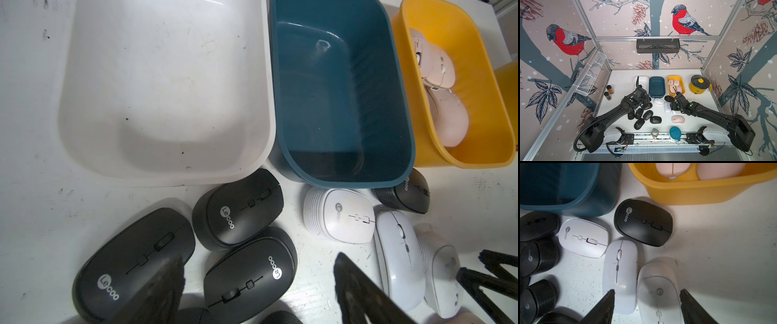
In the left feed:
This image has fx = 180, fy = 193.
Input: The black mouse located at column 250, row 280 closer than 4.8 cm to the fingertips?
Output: No
